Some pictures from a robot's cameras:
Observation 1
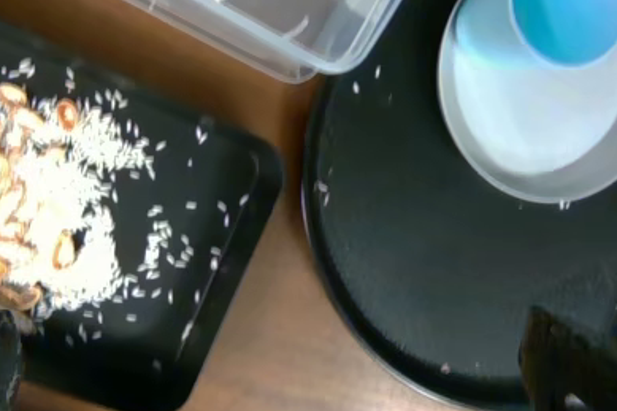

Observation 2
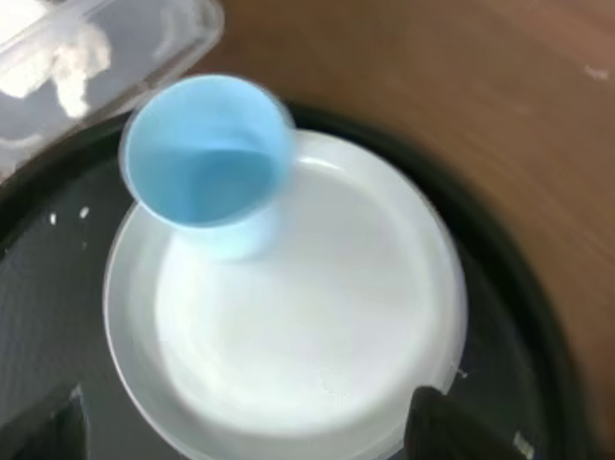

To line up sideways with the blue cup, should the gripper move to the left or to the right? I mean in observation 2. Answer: Left
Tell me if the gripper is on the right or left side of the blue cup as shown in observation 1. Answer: Left
